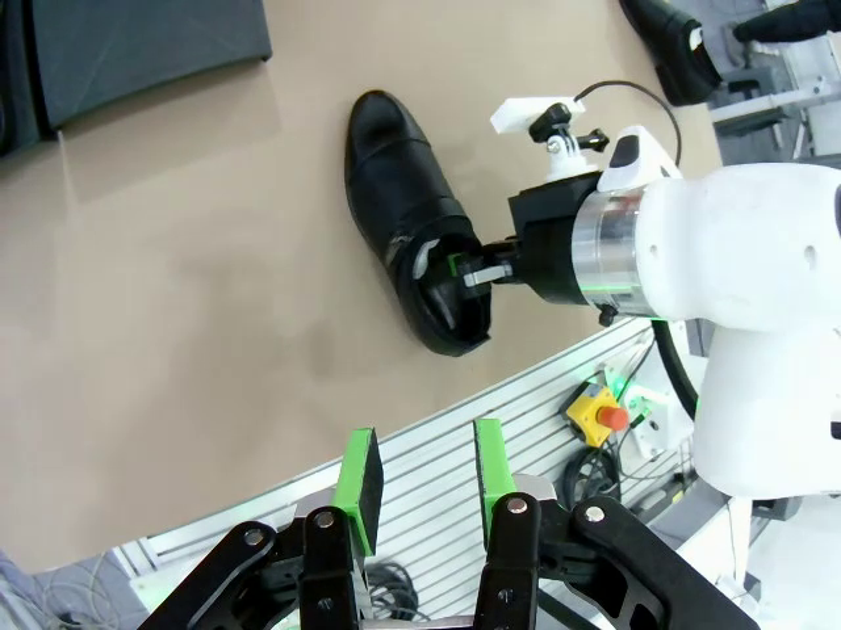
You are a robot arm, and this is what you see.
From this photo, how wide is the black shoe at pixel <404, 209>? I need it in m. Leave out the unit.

0.093

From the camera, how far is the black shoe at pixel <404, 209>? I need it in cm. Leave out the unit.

42.6

